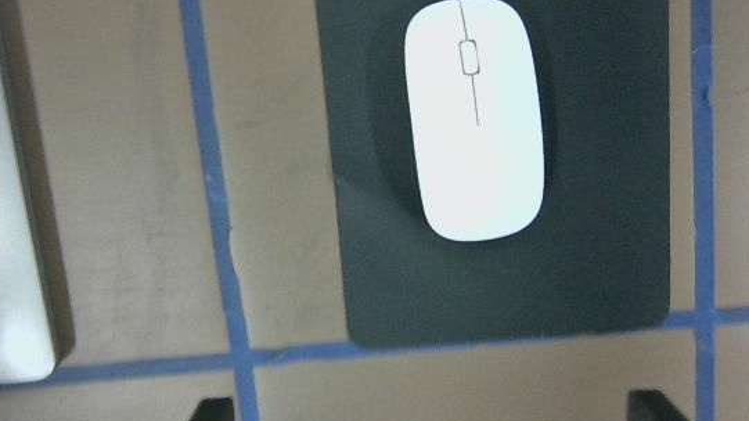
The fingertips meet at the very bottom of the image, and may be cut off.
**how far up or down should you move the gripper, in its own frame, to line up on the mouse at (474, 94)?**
You'd move 7.9 centimetres up.

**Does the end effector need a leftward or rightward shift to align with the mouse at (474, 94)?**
Right for the mouse at (474, 94).

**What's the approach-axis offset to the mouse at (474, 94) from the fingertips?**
Around 13.2 centimetres to go.

